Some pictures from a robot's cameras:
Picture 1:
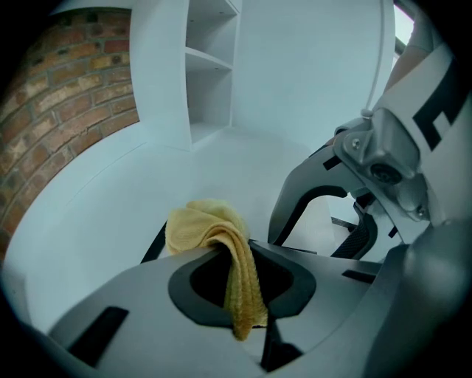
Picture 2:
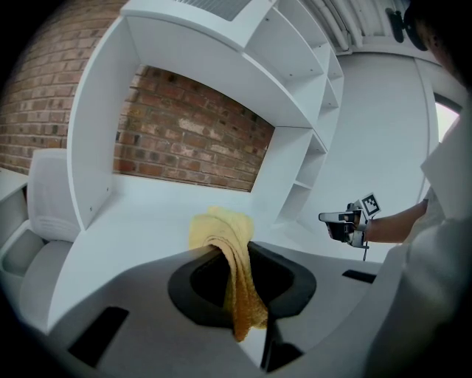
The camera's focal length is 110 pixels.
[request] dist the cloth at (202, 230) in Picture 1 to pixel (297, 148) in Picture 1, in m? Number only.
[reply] 0.422
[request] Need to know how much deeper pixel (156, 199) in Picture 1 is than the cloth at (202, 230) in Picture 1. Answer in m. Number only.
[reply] 0.058
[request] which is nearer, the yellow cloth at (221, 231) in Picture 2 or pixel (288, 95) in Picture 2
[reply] yellow cloth at (221, 231) in Picture 2
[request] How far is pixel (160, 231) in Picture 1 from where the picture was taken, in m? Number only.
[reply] 0.124
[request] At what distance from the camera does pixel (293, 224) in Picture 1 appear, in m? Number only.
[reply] 0.091
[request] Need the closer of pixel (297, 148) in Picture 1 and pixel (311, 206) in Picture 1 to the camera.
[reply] pixel (311, 206) in Picture 1
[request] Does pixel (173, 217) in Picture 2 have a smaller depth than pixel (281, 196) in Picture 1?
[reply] No
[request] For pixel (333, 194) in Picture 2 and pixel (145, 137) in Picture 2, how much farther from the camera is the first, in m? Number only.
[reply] 0.276
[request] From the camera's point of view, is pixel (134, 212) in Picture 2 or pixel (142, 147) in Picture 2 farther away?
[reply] pixel (142, 147) in Picture 2
